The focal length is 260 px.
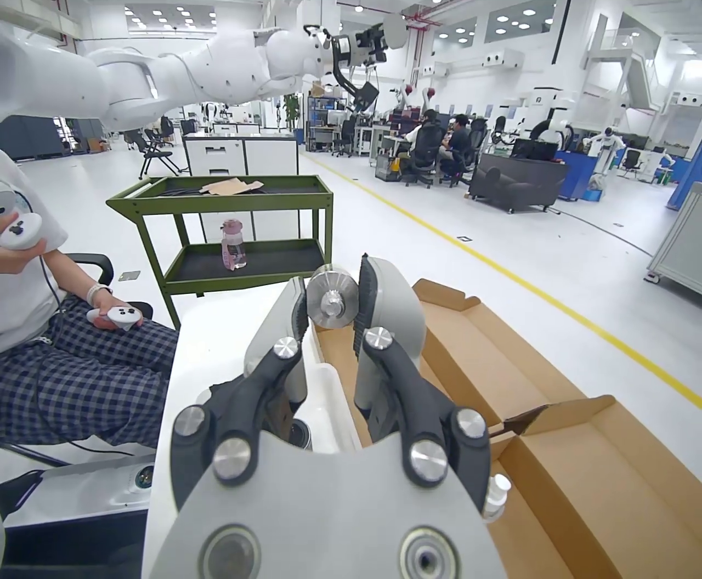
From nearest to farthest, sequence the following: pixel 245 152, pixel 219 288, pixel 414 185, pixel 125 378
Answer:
pixel 125 378 → pixel 219 288 → pixel 245 152 → pixel 414 185

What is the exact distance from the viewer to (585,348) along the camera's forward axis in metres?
1.34

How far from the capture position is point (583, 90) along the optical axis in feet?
11.16

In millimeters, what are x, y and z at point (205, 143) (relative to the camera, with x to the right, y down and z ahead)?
(-860, -854, 1646)

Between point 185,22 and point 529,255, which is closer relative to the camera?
point 529,255

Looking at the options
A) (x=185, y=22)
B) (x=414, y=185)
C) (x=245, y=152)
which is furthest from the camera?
(x=185, y=22)

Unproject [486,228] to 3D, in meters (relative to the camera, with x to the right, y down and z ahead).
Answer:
(1.580, -0.528, 2.772)

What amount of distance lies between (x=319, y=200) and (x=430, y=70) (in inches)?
262.68

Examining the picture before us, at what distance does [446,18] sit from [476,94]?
1858mm

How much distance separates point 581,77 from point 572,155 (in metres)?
1.24

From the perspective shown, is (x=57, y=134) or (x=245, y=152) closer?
(x=245, y=152)

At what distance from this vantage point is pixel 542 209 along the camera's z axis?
3.38 meters

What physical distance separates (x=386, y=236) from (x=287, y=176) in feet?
5.08

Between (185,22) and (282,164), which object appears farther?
(185,22)

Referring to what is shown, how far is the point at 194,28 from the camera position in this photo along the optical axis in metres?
5.19

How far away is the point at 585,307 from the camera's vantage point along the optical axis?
5.397 feet

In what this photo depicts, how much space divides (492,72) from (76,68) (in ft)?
21.78

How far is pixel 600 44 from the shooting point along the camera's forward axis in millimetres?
3043

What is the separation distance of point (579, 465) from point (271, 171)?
6.463 ft

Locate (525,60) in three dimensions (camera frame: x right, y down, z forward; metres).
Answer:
(3.210, -3.723, 4.124)

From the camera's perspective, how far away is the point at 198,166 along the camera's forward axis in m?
1.70

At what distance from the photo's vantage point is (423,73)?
563.5 cm

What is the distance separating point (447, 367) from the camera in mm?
453
